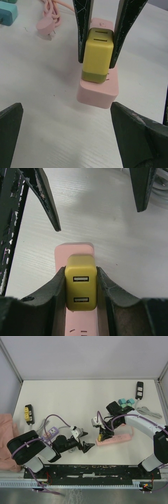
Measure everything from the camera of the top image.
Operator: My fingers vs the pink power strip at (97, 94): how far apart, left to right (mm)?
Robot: right 33
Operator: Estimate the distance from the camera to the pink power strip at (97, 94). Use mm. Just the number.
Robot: 167
